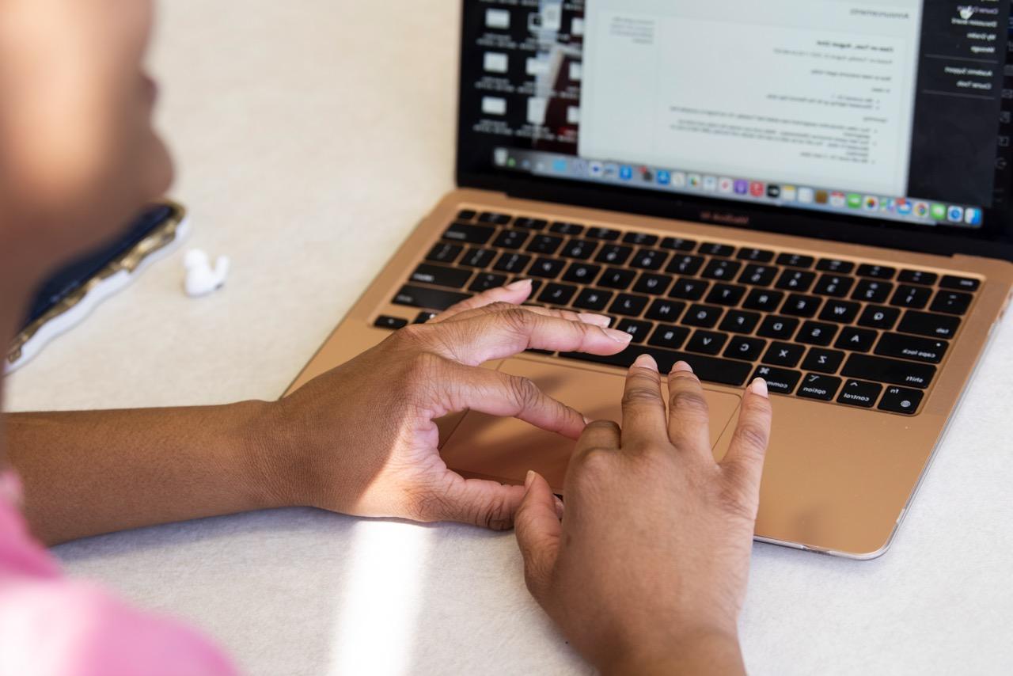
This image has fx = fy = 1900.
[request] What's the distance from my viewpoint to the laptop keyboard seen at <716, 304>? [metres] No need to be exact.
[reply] Around 0.93 m
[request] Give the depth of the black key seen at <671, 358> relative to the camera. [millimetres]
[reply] Around 890 mm
